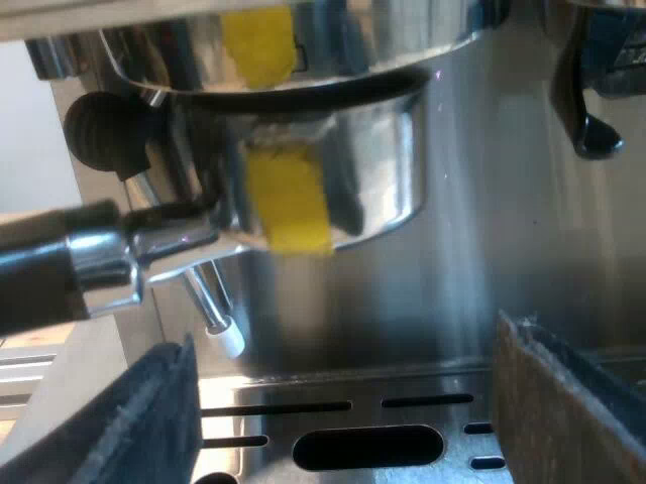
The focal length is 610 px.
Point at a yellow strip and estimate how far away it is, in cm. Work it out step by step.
Location: (288, 207)
Opposite edges: (252, 208), (324, 194)
Size in the image = sqrt((324 - 252)^2 + (208 - 194)^2) = 73 px
True size ≈ 1.8 cm
Depth = focal length * true size / size in the image = 610 * 1.8 / 73 = 15.0 cm
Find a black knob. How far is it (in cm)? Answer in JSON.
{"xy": [101, 131], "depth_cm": 20.3}
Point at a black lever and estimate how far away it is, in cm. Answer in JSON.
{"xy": [585, 121], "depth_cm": 14.2}
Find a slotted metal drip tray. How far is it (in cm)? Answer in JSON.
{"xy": [373, 444], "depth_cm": 23.0}
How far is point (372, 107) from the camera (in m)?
0.127
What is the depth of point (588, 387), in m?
0.084
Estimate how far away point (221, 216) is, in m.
0.148
